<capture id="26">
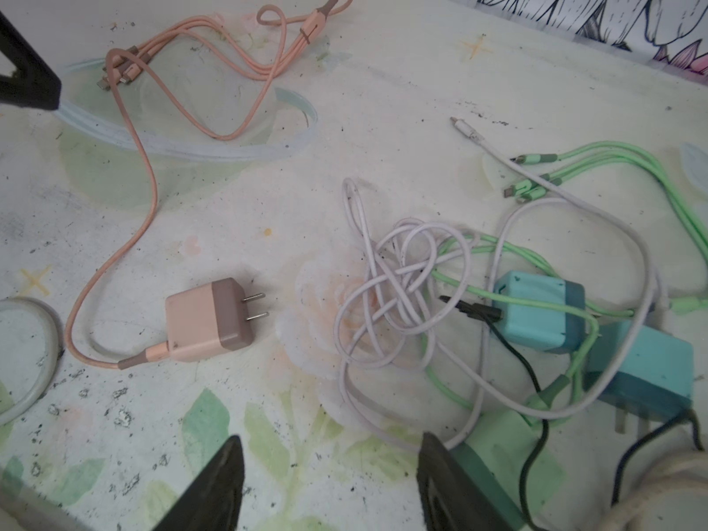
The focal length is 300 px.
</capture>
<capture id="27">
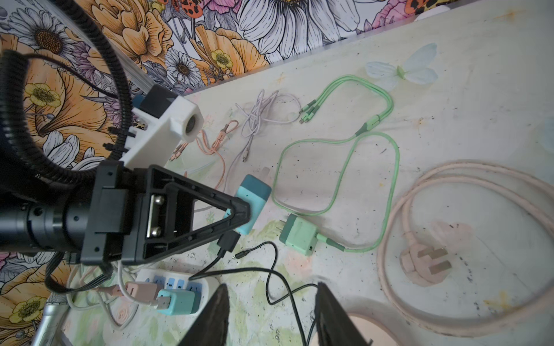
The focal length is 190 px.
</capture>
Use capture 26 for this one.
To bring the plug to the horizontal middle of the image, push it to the right.
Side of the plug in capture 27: right.
